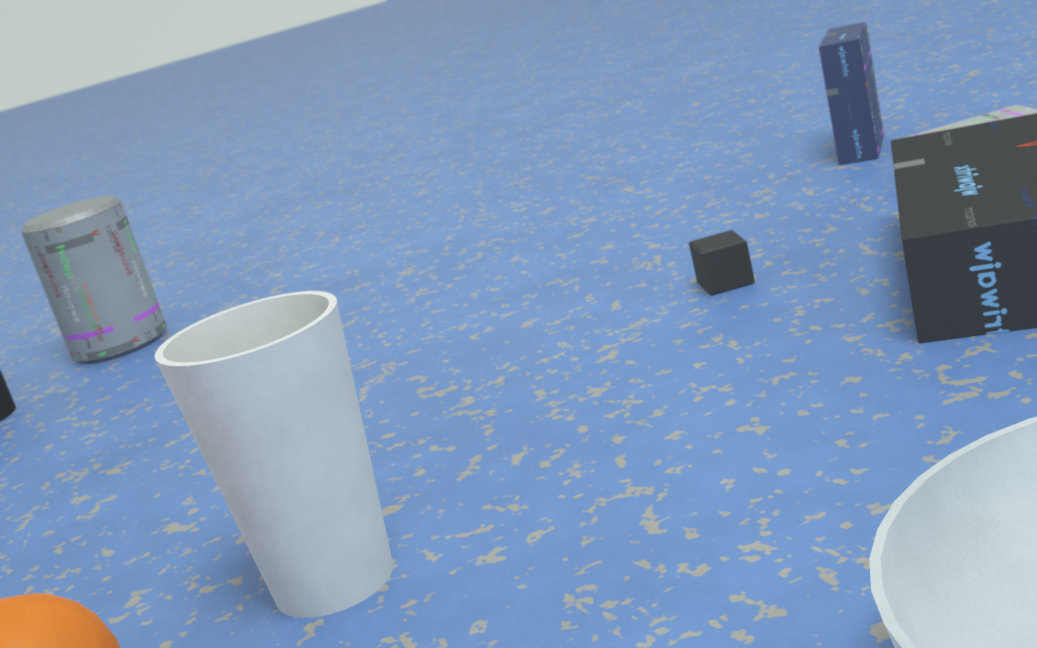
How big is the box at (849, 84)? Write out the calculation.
Real size ≈ 10.1 cm
Endpoints: (841, 27), (862, 161)
Size in pixels = √((862 − 841)² + (161 − 27)²) = 136 px
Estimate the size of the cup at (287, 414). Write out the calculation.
Real size ≈ 12.7 cm
Endpoints: (235, 307), (374, 591)
Size in pixels = √((374 − 235)² + (591 − 307)²) = 316 px
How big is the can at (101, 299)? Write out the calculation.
Real size ≈ 11.7 cm
Endpoints: (67, 205), (122, 355)
Size in pixels = √((122 − 67)² + (355 − 205)²) = 160 px
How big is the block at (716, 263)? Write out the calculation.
Real size ≈ 3.2 cm
Endpoints: (694, 270), (749, 255)
Size in pixels = √((749 − 694)² + (270 − 255)²) = 57 px
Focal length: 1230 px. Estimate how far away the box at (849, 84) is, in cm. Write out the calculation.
Depth = focal length × real size ÷ size in pixels = 1230 × 10.1 ÷ 136 = 91.3 cm
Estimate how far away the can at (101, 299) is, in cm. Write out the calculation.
Depth = focal length × real size ÷ size in pixels = 1230 × 11.7 ÷ 160 = 89.9 cm
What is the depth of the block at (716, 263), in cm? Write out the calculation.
Depth = focal length × real size ÷ size in pixels = 1230 × 3.2 ÷ 57 = 69.1 cm
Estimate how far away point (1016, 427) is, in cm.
38.4
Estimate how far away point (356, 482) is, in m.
0.47
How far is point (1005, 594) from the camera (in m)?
0.36
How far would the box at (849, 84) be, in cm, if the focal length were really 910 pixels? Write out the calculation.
Depth = focal length × real size ÷ size in pixels = 910 × 10.1 ÷ 136 = 67.6 cm
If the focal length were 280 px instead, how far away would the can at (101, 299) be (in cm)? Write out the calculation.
Depth = focal length × real size ÷ size in pixels = 280 × 11.7 ÷ 160 = 20.5 cm
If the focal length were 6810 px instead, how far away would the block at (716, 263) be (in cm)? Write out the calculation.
Depth = focal length × real size ÷ size in pixels = 6810 × 3.2 ÷ 57 = 382.3 cm
